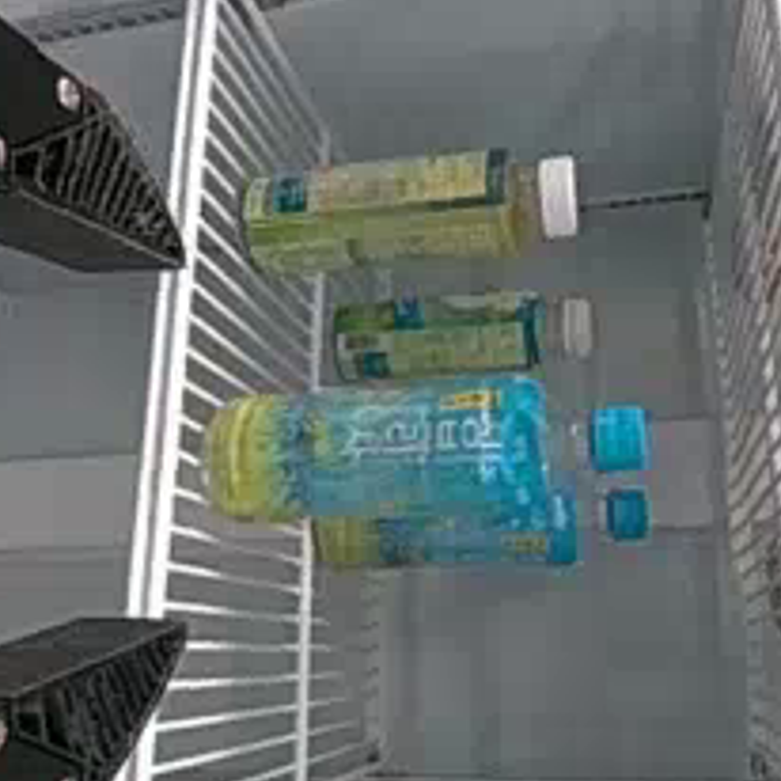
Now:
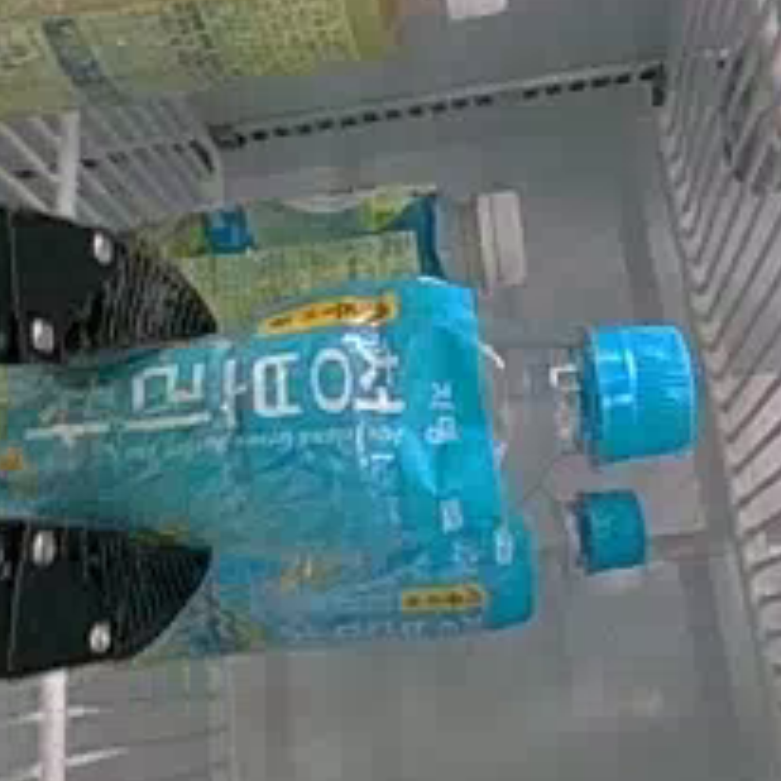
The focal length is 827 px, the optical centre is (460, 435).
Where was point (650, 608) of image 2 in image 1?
[670, 575]
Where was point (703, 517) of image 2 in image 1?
[710, 514]
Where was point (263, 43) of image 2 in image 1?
[449, 250]
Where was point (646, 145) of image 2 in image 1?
[694, 249]
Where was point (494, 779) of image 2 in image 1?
[552, 680]
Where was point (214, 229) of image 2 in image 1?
[400, 314]
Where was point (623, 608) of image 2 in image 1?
[651, 574]
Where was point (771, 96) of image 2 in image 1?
[746, 256]
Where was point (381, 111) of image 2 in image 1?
hidden
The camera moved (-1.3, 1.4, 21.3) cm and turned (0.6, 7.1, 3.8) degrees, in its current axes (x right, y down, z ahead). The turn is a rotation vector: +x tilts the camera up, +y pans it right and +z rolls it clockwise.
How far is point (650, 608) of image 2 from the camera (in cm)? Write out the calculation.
In image 1: (670, 575)
Lens distortion: small
Without the rotation = (670, 575) rotated by (-0.6, -7.1, -3.8) degrees = (573, 570)
Parallax in x = 573 - 650 = -77 px
Pixels from centre = 573 - 460 = 113 px
Depth = (focal length * move right - pixels from centre * move ahead) / parallax = (827 * (-1.3) - 113 * 21.3) / (-77) = (-1075.1 - 2406.9) / (-77) = -3482 / (-77) = 45.2 cm
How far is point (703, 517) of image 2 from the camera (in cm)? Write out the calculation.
In image 1: (710, 514)
Lens distortion: small
Without the rotation = (710, 514) rotated by (-0.6, -7.1, -3.8) degrees = (607, 507)
Parallax in x = 607 - 703 = -96 px
Pixels from centre = 607 - 460 = 147 px
Depth = (focal length * move right - pixels from centre * move ahead) / parallax = (827 * (-1.3) - 147 * 21.3) / (-96) = (-1075.1 - 3131.1) / (-96) = -4206.2 / (-96) = 43.8 cm
